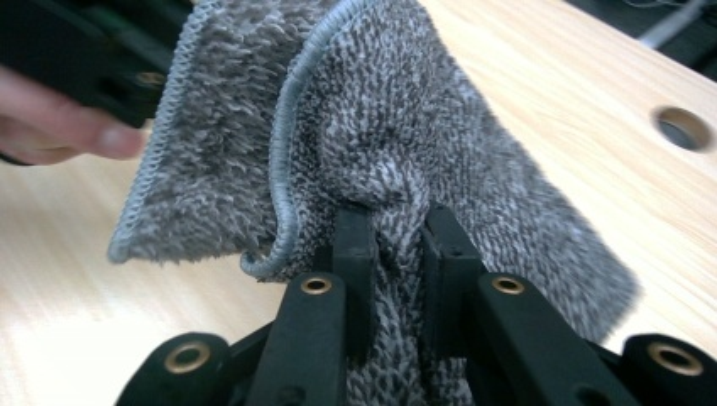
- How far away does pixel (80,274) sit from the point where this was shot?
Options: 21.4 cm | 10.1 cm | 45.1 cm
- 21.4 cm
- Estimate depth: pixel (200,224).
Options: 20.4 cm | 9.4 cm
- 9.4 cm
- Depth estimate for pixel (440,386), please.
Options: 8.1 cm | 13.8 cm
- 8.1 cm
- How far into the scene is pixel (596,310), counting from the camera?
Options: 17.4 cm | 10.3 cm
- 10.3 cm
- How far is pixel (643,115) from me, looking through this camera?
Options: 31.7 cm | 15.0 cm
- 31.7 cm
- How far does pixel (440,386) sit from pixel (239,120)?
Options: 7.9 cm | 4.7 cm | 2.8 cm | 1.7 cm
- 7.9 cm
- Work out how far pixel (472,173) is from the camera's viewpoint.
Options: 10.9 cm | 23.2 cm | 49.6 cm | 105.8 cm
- 10.9 cm
